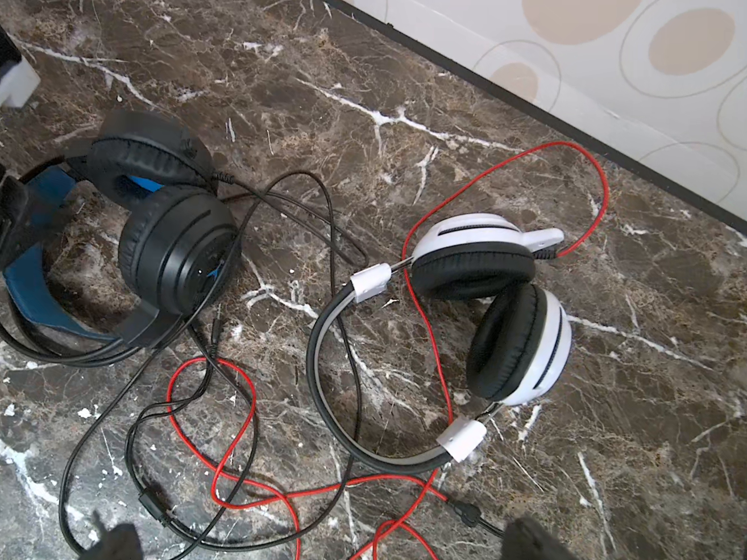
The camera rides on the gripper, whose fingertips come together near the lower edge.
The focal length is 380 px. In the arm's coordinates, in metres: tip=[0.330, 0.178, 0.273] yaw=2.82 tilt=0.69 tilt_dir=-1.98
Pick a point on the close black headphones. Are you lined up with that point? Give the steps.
Close black headphones: at (474, 254)
Where the gripper would land if it went straight down: (300, 450)
Offset right in the image ≈ 0.132 m
Offset up in the image ≈ 0.141 m
Image right, in the arm's axes = (cos(yaw), sin(yaw)) = (cos(2.82), sin(2.82)) = (-0.949, 0.316)
Image up, in the arm's axes = (-sin(yaw), cos(yaw)) = (-0.316, -0.949)
Move = offset right × image right + offset up × image up = 0.132 × (-0.949, 0.316) + 0.141 × (-0.316, -0.949) = (-0.170, -0.092) m
Target = tip + move = (0.330, 0.178) + (-0.170, -0.092) = (0.160, 0.086) m
Distance to move = √((-0.170)² + (-0.092)²) = 0.193 m
Lined up (within 0.02 m)? 0.193 ≥ 0.02, so no
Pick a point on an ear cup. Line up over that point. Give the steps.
Ear cup: at (509, 330)
Where the gripper would land if it went straight down: (300, 450)
Offset right in the image ≈ 0.157 m
Offset up in the image ≈ 0.087 m
Image right, in the arm's axes = (cos(yaw), sin(yaw)) = (cos(2.82), sin(2.82)) = (-0.949, 0.316)
Image up, in the arm's axes = (-sin(yaw), cos(yaw)) = (-0.316, -0.949)
Move = offset right × image right + offset up × image up = 0.157 × (-0.949, 0.316) + 0.087 × (-0.316, -0.949) = (-0.176, -0.033) m
Target = tip + move = (0.330, 0.178) + (-0.176, -0.033) = (0.154, 0.145) m
Distance to move = √((-0.176)² + (-0.033)²) = 0.179 m
Lined up before the move (within 0.02 m)? 0.179 ≥ 0.02, so no
